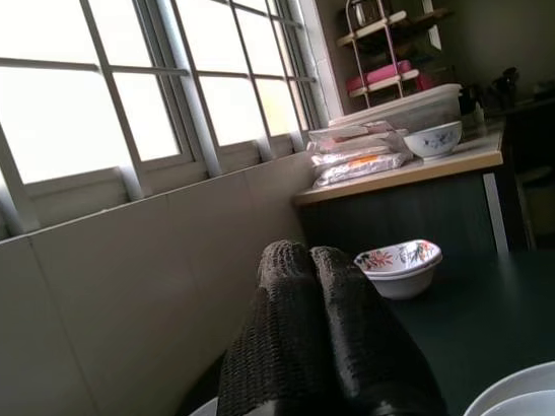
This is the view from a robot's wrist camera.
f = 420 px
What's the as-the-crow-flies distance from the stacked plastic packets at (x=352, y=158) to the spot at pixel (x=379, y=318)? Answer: 86.4 cm
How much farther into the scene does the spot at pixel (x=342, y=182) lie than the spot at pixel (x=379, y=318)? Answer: 80.4 cm
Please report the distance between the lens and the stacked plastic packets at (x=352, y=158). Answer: 90.8 cm
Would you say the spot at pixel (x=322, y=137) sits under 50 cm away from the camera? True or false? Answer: false
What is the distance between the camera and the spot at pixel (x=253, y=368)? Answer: 6.0 cm
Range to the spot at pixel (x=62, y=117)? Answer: 57.1 cm
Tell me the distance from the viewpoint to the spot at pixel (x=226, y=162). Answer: 86.7 cm
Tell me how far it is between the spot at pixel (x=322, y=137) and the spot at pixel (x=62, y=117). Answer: 55.7 cm
